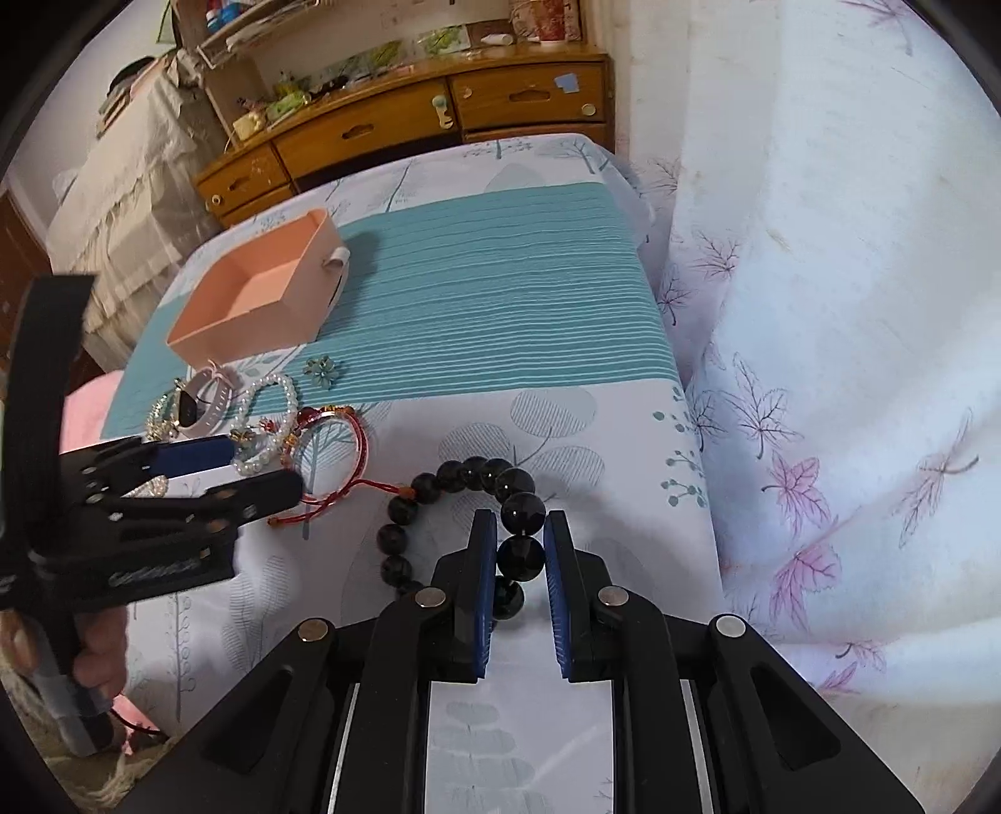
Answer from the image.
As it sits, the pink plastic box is 4.9 cm tall.
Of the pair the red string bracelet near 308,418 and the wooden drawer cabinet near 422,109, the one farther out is the wooden drawer cabinet.
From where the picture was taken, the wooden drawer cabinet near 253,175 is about 71.0 cm away.
